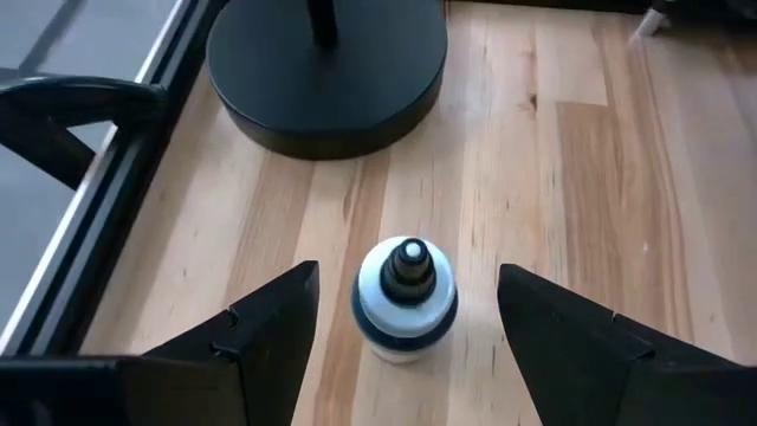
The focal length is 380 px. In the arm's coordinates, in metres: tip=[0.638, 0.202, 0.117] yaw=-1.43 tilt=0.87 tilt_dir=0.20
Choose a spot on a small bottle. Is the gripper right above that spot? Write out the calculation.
Small bottle: pixel (414, 309)
Going straight down, the gripper lands at: (416, 306)
Gap right in the image ≈ 0.000 m
Gap up in the image ≈ 0.000 m
Image right, in the arm's axes = (cos(yaw), sin(yaw)) = (cos(-1.43), sin(-1.43)) = (0.140, -0.990)
Image up, in the arm's axes = (-sin(yaw), cos(yaw)) = (0.990, 0.140)
Move = gap right × image right + gap up × image up = 0.000 × (0.140, -0.990) + 0.000 × (0.990, 0.140) = (0.000, 0.000) m
New position = tip + move = (0.638, 0.202) + (0.000, 0.000) = (0.638, 0.202) m
Distance to move = √(0.000² + 0.000²) = 0.000 m
Lined up (within 0.02 m)? 0.000 < 0.02, so yes
